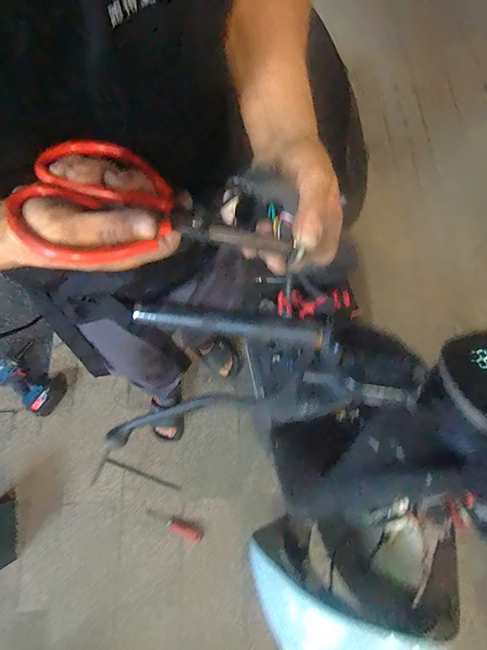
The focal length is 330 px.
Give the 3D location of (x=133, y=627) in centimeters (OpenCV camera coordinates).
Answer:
(-30.4, 83.7, 92.0)

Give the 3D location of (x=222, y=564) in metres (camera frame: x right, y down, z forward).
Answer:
(-0.066, 0.765, 1.062)

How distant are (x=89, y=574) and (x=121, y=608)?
0.423ft

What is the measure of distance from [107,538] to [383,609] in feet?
2.555

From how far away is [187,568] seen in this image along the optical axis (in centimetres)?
103.1

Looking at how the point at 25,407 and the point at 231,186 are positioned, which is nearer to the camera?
the point at 231,186

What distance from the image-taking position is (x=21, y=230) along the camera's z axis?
0.202 metres

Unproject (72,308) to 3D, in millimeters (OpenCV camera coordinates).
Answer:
(-230, -23, 448)

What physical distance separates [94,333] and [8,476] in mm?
810

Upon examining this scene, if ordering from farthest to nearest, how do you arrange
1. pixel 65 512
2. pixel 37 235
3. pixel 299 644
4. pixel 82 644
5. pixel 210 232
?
1. pixel 65 512
2. pixel 82 644
3. pixel 299 644
4. pixel 210 232
5. pixel 37 235

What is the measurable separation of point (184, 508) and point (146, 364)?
629 mm

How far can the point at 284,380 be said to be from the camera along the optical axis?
0.264 m

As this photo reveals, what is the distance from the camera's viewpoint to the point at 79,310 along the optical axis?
45.5cm

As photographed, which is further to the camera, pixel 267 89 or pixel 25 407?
pixel 25 407

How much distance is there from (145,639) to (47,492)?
0.500 meters

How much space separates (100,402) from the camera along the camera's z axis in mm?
1151

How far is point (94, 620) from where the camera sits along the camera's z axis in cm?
88.9

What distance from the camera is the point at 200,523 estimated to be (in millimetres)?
1042

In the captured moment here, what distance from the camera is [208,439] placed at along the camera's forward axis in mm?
1142

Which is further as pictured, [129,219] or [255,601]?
[255,601]

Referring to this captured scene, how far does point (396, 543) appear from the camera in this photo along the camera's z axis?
682 millimetres

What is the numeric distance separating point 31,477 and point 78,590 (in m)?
0.351

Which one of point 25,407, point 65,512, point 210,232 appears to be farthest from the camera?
point 25,407
